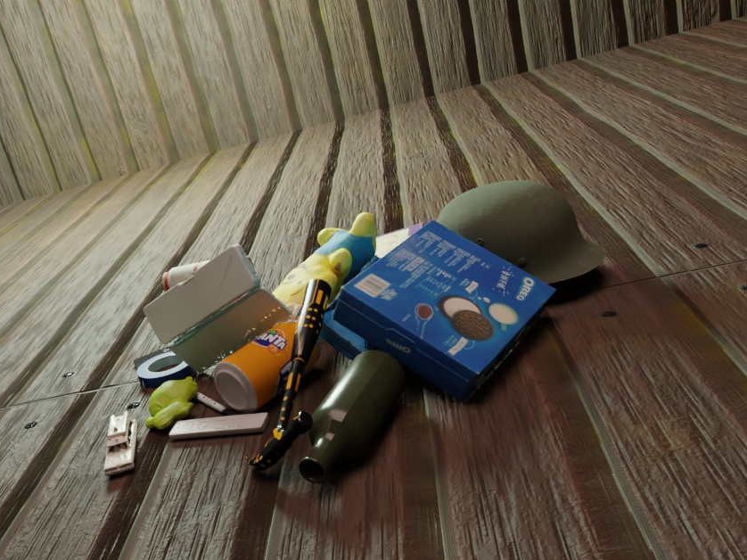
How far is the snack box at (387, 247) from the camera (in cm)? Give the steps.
Opposite edges: (361, 270), (423, 223)
Real size across the line of sight ≈ 13.3 cm
Size in the image = √((423 − 361)² + (270 − 223)²) = 78 px
Focal length ≈ 820 px
Distance from the camera = focal length × real size / size in the image = 820 × 13.3 / 78 = 139.8 cm
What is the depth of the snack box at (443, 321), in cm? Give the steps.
Opposite edges: (369, 265), (510, 353)
Real size across the line of sight ≈ 21.2 cm
Size in the image = √((510 − 369)² + (353 − 265)²) = 166 px
Distance from the camera = focal length × real size / size in the image = 820 × 21.2 / 166 = 104.7 cm
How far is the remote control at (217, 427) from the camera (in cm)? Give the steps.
Opposite edges: (170, 430), (266, 422)
Real size across the line of sight ≈ 12.4 cm
Size in the image = √((266 − 170)² + (430 − 422)²) = 96 px
Distance from the camera = focal length × real size / size in the image = 820 × 12.4 / 96 = 105.9 cm
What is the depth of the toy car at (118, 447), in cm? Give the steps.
Opposite edges: (124, 411), (117, 474)
Real size across the line of sight ≈ 8.2 cm
Size in the image = √((124 − 117)² + (474 − 411)²) = 63 px
Distance from the camera = focal length × real size / size in the image = 820 × 8.2 / 63 = 106.7 cm
